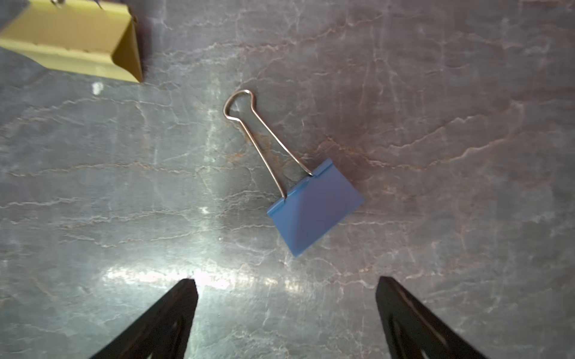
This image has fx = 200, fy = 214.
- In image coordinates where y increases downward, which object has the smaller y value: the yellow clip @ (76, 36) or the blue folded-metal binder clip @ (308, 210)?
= the yellow clip
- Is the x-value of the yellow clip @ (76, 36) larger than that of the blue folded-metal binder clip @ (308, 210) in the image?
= no
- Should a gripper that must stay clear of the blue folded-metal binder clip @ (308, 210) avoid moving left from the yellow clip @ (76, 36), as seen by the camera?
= no
